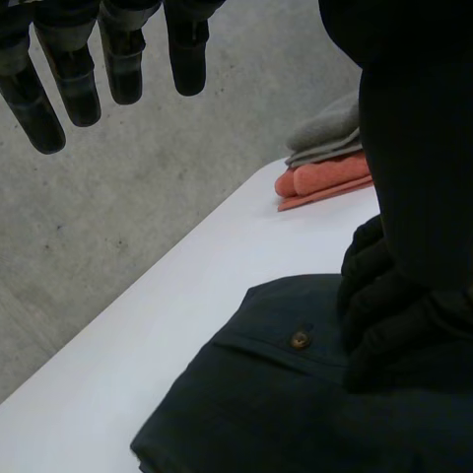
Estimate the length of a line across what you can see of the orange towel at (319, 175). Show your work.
True size ≈ 5.4 cm
Edge pixels: (316, 162), (326, 197)
Size in the image = √((326 − 316)² + (197 − 162)²) = 36 px
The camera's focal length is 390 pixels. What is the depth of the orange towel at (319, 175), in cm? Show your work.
Depth = focal length × true size / size in the image = 390 × 5.4 / 36 = 58.5 cm
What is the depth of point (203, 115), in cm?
88.0
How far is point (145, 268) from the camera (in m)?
0.768
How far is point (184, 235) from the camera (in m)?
0.827
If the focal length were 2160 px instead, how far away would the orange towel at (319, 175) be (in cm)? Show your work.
Depth = focal length × true size / size in the image = 2160 × 5.4 / 36 = 324.0 cm
